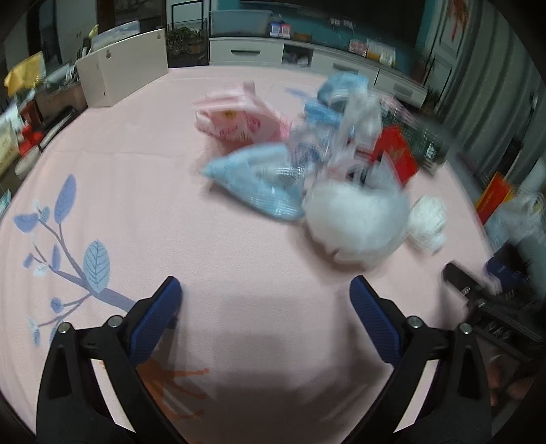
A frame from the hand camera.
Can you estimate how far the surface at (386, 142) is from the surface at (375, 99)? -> 59mm.
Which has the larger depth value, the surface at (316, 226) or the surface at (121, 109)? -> The surface at (121, 109).
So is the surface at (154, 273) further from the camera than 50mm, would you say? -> Yes.
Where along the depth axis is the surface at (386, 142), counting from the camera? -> 162mm.
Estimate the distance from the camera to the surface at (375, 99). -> 116mm.
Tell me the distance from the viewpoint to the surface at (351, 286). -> 110mm.
